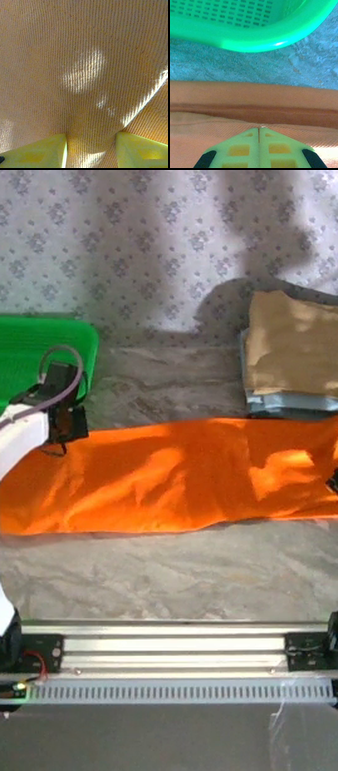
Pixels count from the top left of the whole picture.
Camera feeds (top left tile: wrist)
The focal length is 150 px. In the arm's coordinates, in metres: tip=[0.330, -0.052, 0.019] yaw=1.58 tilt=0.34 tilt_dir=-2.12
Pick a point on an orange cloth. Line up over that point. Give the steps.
Orange cloth: pixel (61, 46)
Where the gripper would land: (91, 140)
Offset right in the picture ≈ -0.012 m
Offset up in the picture ≈ 0.056 m
Picture right, in the arm's axes = (cos(yaw), sin(yaw)) = (cos(1.58), sin(1.58)) = (-0.009, 1.000)
Picture up, in the arm's axes = (-sin(yaw), cos(yaw)) = (-1.000, -0.009)
Move = offset right · picture right + offset up · picture up = -0.012 · (-0.009, 1.000) + 0.056 · (-1.000, -0.009) = (-0.056, -0.013) m
New position = tip + move = (0.330, -0.052) + (-0.056, -0.013) = (0.274, -0.065) m
Length of the move = √((-0.056)² + (-0.013)²) = 0.057 m
Lined up already (within 0.02 m)? 0.057 ≥ 0.02, so no
